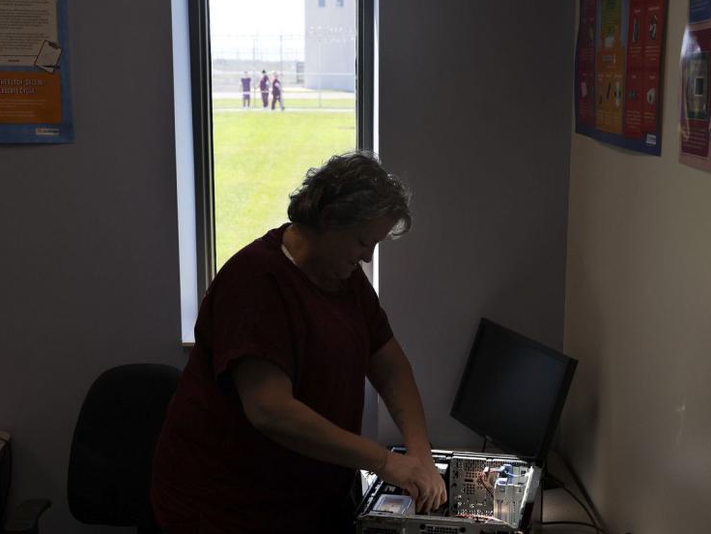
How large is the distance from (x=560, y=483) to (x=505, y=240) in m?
0.70

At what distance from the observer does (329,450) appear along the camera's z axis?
69.9 inches

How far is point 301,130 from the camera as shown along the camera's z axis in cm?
303

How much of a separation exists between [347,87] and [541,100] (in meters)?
0.62

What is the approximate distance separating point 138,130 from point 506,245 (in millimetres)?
1103

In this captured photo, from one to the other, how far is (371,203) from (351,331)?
11.2 inches

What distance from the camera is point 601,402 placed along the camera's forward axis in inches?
94.7

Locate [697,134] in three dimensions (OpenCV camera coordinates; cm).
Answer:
(59, -23, 168)

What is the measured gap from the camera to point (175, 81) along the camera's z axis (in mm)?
2782

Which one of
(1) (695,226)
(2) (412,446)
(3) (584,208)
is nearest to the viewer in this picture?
(1) (695,226)

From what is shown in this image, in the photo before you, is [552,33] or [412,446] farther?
[552,33]

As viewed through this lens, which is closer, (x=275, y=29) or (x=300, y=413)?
(x=300, y=413)

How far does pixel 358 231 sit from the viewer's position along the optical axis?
185 centimetres

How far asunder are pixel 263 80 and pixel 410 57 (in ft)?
1.73

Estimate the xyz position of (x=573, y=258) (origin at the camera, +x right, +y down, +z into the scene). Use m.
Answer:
(0.61, -0.02, 2.72)

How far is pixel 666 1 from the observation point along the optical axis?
6.02 feet

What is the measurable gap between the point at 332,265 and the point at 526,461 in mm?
723

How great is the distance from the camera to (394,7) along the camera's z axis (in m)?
2.68

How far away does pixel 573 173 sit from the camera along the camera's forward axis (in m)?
2.73

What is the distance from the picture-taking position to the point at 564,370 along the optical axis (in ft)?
7.59

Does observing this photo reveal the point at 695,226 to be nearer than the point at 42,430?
Yes

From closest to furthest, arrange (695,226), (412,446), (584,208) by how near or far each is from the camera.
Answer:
(695,226) < (412,446) < (584,208)

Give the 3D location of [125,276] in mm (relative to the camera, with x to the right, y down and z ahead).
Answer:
(-677, 27, 2876)
